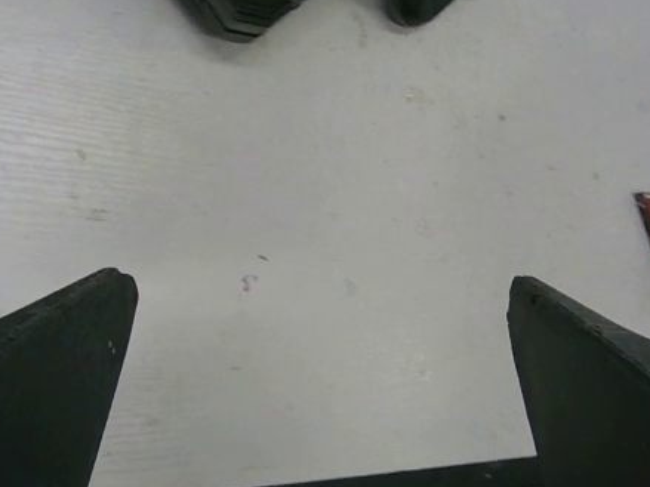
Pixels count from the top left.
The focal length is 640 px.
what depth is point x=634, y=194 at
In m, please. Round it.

0.47

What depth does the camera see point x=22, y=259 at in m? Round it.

0.30

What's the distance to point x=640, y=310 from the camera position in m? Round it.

0.47

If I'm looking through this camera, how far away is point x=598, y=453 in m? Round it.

0.10

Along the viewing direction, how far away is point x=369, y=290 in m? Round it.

0.37

